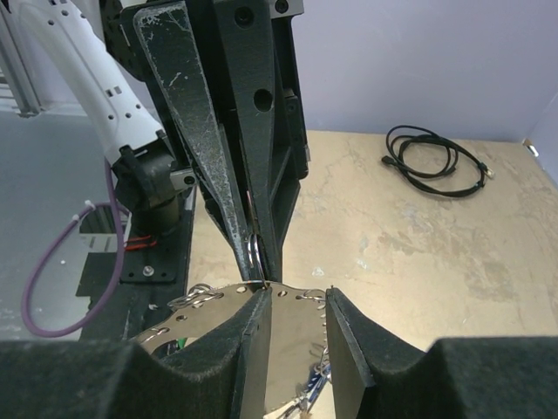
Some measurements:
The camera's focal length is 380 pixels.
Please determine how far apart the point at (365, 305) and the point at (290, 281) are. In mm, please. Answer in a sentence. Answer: They're about 108 mm apart.
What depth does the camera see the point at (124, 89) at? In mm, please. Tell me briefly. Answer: 445 mm from the camera.
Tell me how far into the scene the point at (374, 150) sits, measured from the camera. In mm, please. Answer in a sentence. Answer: It's roughly 743 mm from the lens.
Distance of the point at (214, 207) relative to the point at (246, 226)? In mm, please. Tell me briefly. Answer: Looks like 46 mm.
